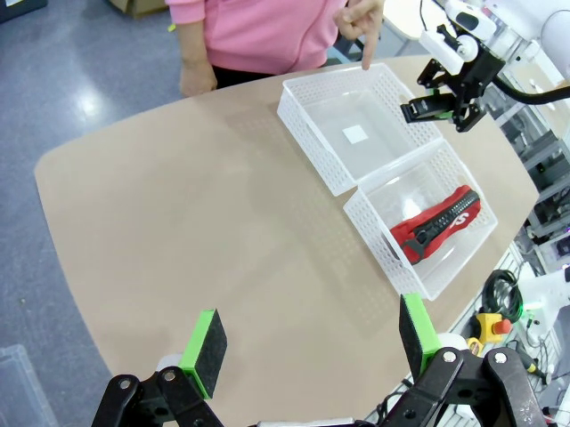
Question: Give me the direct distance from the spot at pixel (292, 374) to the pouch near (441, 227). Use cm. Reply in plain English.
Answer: The actual distance between the spot at pixel (292, 374) and the pouch near (441, 227) is close to 32.3 cm.

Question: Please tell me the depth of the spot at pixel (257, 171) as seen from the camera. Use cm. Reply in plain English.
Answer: From where the picture was taken, the spot at pixel (257, 171) is about 51.8 cm away.

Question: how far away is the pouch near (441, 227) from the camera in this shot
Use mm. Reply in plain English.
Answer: From the lens, the pouch near (441, 227) is about 481 mm away.

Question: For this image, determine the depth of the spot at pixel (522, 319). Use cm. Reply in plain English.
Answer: The range from the camera to the spot at pixel (522, 319) is 75.1 cm.

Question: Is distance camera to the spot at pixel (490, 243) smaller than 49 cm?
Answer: No.

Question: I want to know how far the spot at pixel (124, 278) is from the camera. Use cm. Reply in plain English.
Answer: From where the picture was taken, the spot at pixel (124, 278) is about 38.9 cm away.

